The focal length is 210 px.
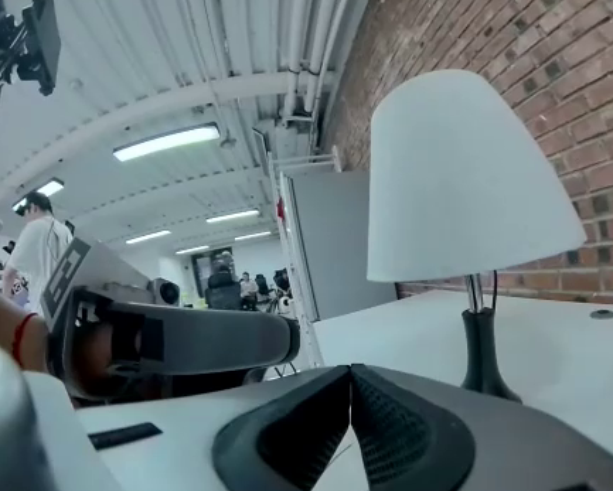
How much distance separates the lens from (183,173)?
349.5 centimetres

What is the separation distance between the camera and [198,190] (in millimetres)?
4036

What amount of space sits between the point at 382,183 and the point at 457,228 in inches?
3.21

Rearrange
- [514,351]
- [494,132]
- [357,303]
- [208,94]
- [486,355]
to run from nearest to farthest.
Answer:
1. [494,132]
2. [486,355]
3. [514,351]
4. [357,303]
5. [208,94]

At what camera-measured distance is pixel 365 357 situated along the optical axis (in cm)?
43.1

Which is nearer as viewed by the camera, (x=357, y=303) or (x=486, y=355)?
(x=486, y=355)

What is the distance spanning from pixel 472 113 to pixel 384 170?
0.08 meters

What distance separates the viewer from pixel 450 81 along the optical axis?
0.412 ft

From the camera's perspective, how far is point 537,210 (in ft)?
0.28

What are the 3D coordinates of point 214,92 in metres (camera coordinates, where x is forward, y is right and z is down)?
(1.824, -0.932, -1.456)

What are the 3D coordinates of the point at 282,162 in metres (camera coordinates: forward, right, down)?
(1.861, -0.225, -0.734)

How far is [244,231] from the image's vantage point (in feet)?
15.41

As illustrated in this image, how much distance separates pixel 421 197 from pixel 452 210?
0.082 ft

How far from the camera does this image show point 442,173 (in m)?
0.12

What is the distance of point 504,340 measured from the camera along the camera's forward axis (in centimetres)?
28.3

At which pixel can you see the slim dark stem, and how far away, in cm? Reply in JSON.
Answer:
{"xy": [474, 310], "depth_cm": 17.4}

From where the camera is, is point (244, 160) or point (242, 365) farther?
point (244, 160)

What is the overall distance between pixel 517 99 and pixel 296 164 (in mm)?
1684
